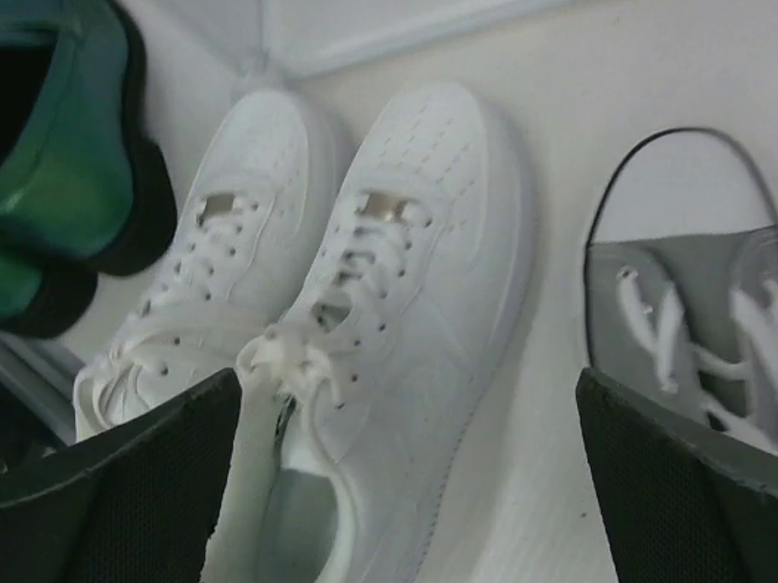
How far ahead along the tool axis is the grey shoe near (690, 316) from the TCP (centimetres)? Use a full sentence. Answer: Along where the gripper points, the separation between its tips and the grey shoe near (690, 316) is 5.5 centimetres.
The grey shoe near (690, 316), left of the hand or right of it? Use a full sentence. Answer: To reach the grey shoe near (690, 316), the hand has to go right.
